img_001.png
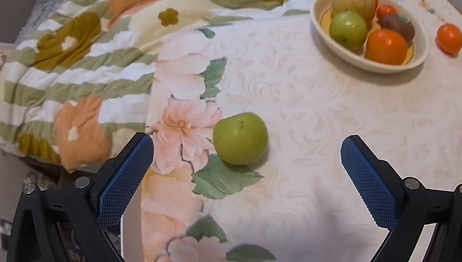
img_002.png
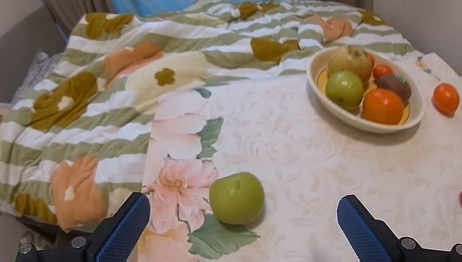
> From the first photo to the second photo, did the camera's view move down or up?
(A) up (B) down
(A) up
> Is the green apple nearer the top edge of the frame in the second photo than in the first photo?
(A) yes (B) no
(B) no
